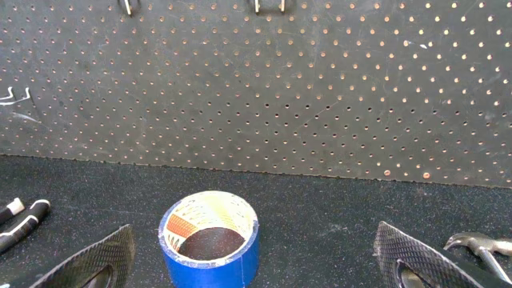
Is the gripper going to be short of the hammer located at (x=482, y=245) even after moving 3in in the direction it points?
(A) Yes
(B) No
A
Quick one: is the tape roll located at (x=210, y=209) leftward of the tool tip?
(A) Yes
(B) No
A
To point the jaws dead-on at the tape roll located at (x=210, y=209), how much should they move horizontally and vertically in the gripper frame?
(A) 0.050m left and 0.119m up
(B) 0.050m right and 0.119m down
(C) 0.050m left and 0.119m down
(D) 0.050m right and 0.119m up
C
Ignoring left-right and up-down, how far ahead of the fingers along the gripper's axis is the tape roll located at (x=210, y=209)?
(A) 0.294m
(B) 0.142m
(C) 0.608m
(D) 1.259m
B
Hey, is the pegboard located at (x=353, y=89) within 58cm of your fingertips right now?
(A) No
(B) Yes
B
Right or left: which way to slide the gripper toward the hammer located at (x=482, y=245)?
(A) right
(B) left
A
